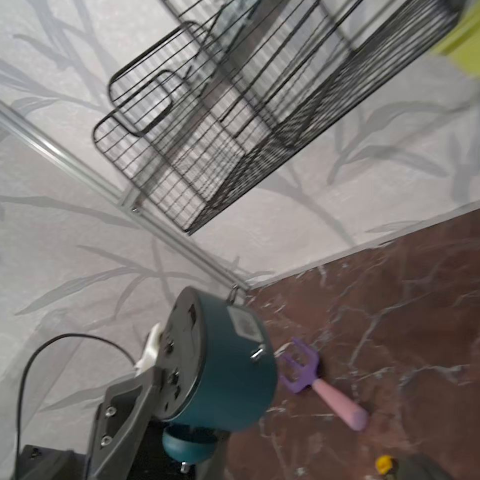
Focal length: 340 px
Which direction, right or left, is a sideways-moving arm going if it passes over the purple-pink fork at x=327, y=392 before the alarm at x=223, y=371?

left

Suppose you skip the alarm at x=223, y=371 except when it is nearer the camera than the black-and-yellow screwdriver at x=384, y=464. Do you skip the alarm at x=223, y=371?

no

Taking horizontal pixel position as a number rising toward the right, does the alarm at x=223, y=371 score lower than the black-and-yellow screwdriver at x=384, y=464?

yes

Suppose the lens is sharp at the distance of the black-and-yellow screwdriver at x=384, y=464. Is the alarm at x=223, y=371 blurry from being in front of the focus or behind the focus?

in front of the focus

Pushed sideways the short way to the frame's border, which border does the purple-pink fork at x=327, y=392 hit, right or left?

right

Sliding the black-and-yellow screwdriver at x=384, y=464 straight sideways out of the frame, which way is the shorter trip, right or left?

right

